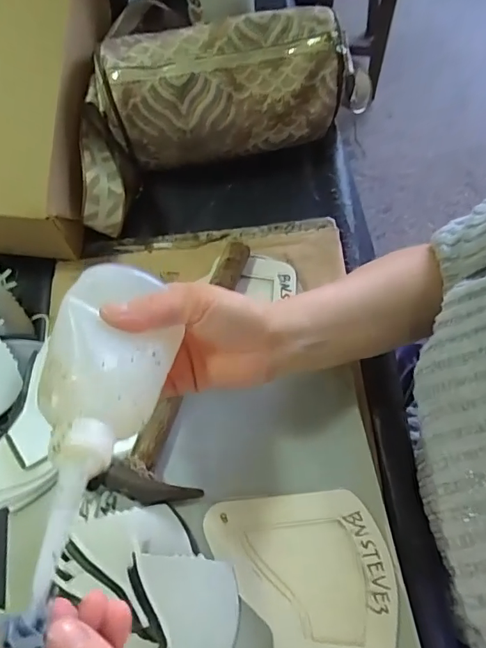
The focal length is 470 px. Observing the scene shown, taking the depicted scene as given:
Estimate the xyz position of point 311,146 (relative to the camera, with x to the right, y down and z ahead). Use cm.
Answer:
(7.7, -19.9, 52.5)

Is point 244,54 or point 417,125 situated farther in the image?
point 417,125

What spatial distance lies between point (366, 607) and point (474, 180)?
4.709ft

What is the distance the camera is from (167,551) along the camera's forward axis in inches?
13.07

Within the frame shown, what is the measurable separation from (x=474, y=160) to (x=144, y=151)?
138.8 cm

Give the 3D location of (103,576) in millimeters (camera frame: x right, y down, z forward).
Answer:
(-94, 170, 321)

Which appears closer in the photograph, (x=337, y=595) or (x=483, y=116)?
(x=337, y=595)

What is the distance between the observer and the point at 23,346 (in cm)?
42.9

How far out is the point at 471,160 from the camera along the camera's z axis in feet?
4.919

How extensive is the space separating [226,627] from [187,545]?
0.195 feet

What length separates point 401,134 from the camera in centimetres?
148.8

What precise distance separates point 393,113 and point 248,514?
1.507 meters

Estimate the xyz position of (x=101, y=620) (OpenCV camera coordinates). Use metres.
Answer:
(-0.058, 0.121, 0.194)

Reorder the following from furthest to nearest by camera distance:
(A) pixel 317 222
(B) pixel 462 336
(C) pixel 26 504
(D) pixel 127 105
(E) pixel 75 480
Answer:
(A) pixel 317 222 → (D) pixel 127 105 → (C) pixel 26 504 → (B) pixel 462 336 → (E) pixel 75 480

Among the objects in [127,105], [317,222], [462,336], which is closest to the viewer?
[462,336]

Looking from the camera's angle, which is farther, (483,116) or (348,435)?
(483,116)

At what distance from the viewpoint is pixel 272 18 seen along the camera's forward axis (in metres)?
0.424

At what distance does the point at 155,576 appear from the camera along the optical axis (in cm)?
32.5

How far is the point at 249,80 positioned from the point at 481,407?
351 mm

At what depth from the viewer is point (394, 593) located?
331mm

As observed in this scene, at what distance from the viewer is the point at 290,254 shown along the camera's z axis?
465 mm

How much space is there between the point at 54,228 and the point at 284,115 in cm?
24.3

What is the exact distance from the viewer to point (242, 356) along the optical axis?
296 millimetres
